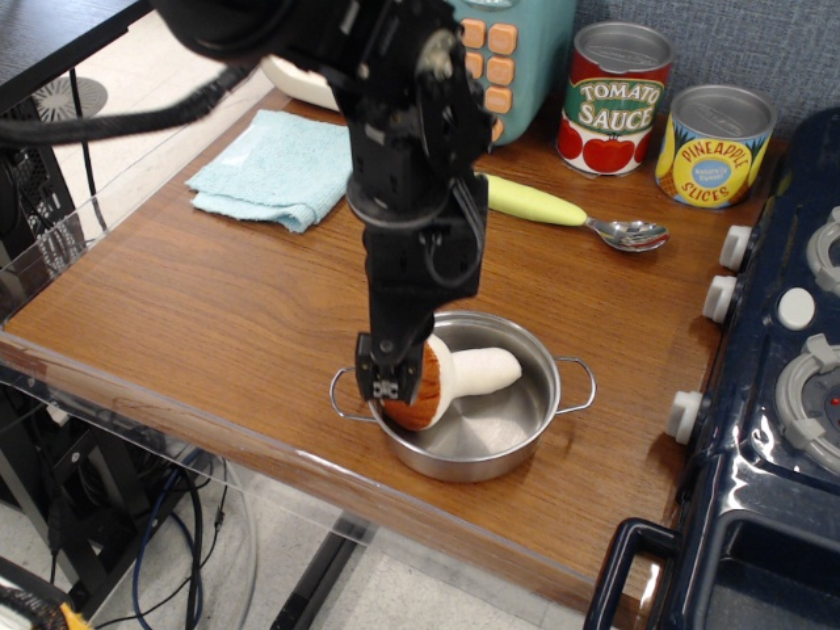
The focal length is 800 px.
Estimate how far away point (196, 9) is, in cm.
18.4
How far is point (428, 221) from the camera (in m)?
0.301
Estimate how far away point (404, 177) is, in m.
0.283
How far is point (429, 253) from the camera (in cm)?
31.7
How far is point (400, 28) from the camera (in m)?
0.227
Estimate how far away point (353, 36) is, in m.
0.223
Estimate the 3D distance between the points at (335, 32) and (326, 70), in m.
0.010
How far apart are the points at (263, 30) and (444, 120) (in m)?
0.107
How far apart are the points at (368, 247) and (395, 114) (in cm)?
6.0
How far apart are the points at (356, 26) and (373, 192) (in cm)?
8.6
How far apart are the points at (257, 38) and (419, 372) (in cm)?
18.2
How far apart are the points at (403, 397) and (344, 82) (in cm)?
18.5
